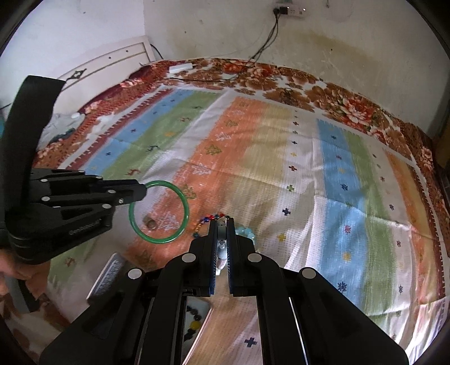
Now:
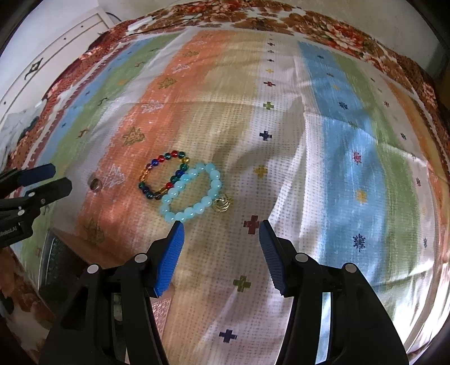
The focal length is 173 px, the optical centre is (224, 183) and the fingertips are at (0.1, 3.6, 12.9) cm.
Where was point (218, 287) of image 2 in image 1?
[248, 308]
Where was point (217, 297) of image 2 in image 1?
[246, 315]
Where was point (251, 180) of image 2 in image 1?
[275, 242]
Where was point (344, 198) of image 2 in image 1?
[334, 257]
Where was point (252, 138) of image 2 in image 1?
[277, 213]
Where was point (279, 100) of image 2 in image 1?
[298, 184]
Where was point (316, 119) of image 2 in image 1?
[322, 201]
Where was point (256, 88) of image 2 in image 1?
[282, 172]
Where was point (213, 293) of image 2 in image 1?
[243, 312]
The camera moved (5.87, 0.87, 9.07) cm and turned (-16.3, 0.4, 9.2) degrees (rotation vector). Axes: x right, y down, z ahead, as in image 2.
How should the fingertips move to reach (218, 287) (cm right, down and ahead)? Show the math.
In image 1: (248, 308)
Lens distortion: too large to triangulate
Depth ≈ 14.0 cm
Right of the camera ≈ -0.6 cm
Down from the camera ≈ 9.6 cm
Offset = (right, down, depth) - fingertips = (-0.6, 9.6, 14.0) - (0.1, 3.6, 12.9) = (-0.7, 6.0, 1.1) cm
Between the fingers? no
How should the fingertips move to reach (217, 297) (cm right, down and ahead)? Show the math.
In image 1: (246, 315)
Lens distortion: too large to triangulate
Depth ≈ 13.5 cm
Right of the camera ≈ -0.6 cm
Down from the camera ≈ 10.6 cm
Offset = (right, down, depth) - fingertips = (-0.6, 10.6, 13.5) - (0.1, 3.6, 12.9) = (-0.7, 7.0, 0.6) cm
Between the fingers? no
